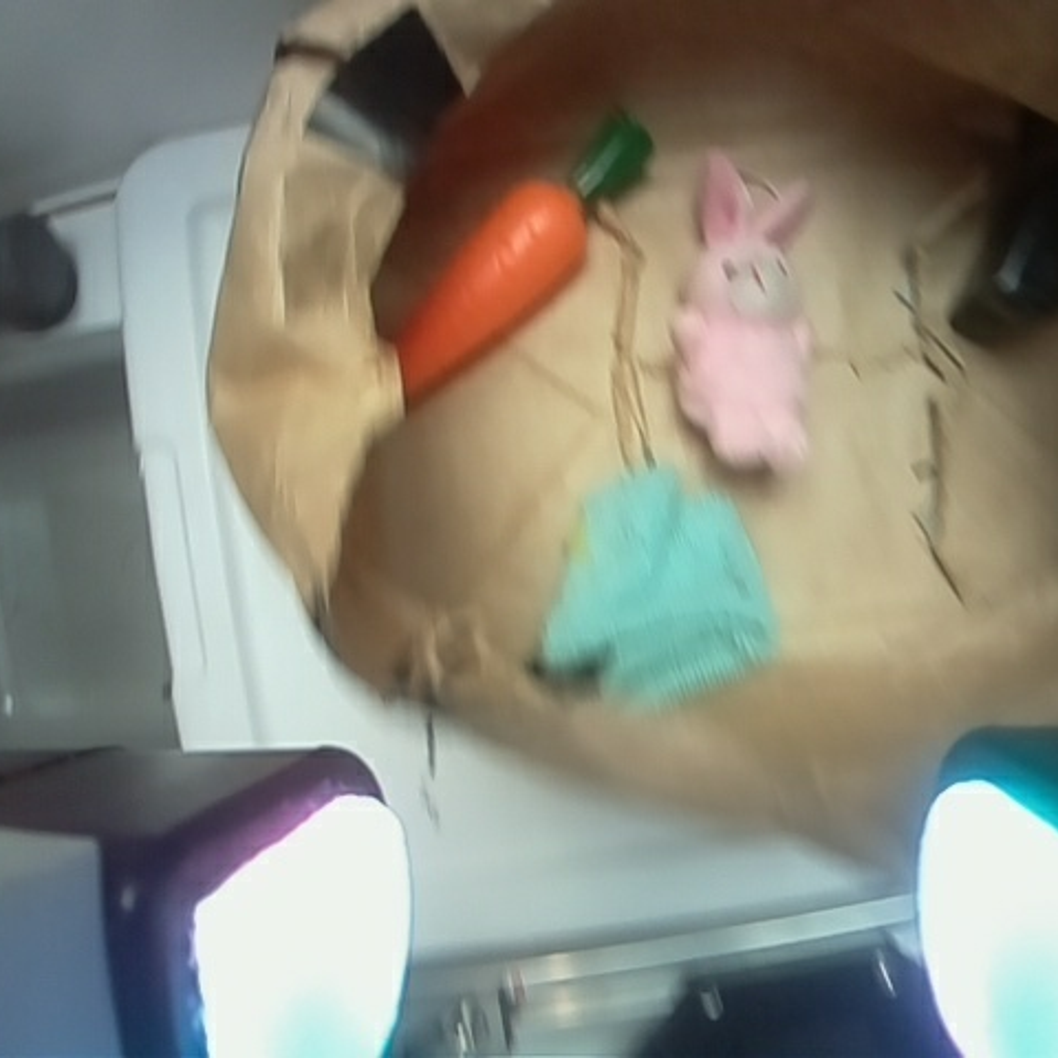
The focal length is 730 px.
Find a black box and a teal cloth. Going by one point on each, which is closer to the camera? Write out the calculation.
Black box: pixel (1034, 228), depth ~ 21.0 cm
Teal cloth: pixel (657, 589), depth ~ 23.5 cm
Depths: 21.0 < 23.5
Closer to the camera: black box
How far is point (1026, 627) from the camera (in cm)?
23.9
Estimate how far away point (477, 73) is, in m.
0.162
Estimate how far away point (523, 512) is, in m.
0.244
